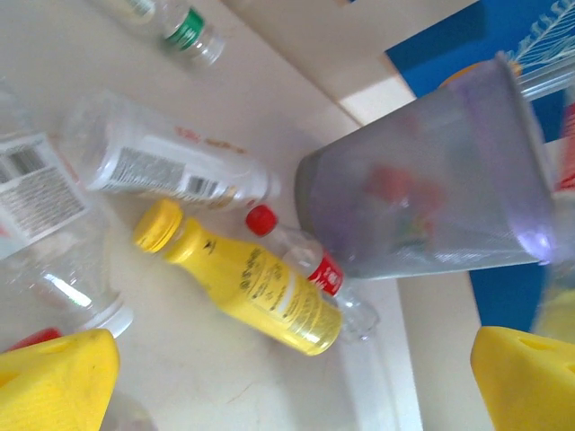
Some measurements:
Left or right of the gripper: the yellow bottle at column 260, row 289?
left

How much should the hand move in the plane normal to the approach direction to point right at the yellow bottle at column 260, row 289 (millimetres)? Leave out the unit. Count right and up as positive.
[-25, -111]

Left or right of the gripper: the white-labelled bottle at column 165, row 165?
left

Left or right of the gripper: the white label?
left

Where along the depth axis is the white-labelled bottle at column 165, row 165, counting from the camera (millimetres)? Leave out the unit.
251

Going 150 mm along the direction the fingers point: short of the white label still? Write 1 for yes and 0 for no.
0

